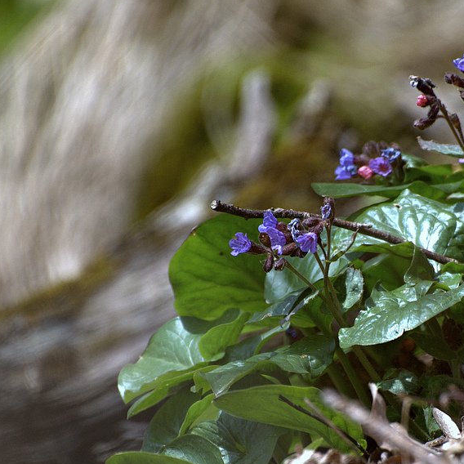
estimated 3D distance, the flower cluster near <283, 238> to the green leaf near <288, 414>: 8.3cm.
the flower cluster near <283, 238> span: 5.2cm.
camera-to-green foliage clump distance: 35.1cm.
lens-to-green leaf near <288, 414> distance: 32.2cm.
